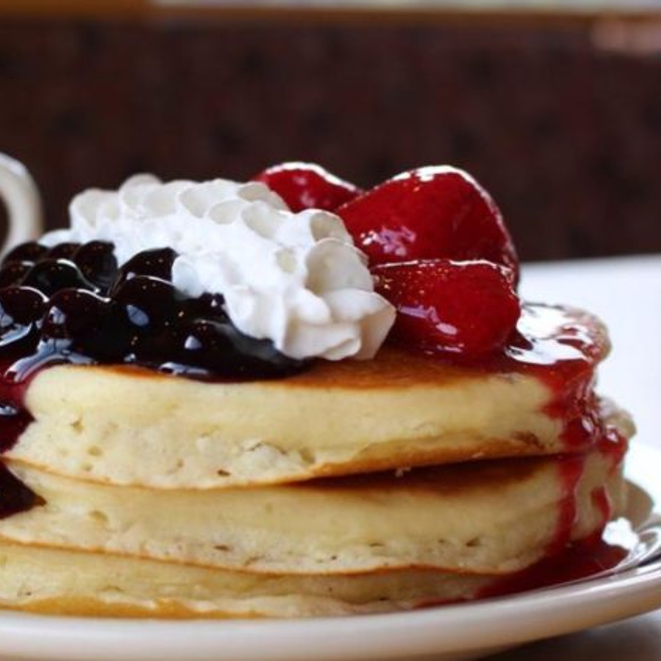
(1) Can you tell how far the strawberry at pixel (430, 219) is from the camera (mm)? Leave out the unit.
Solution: 402
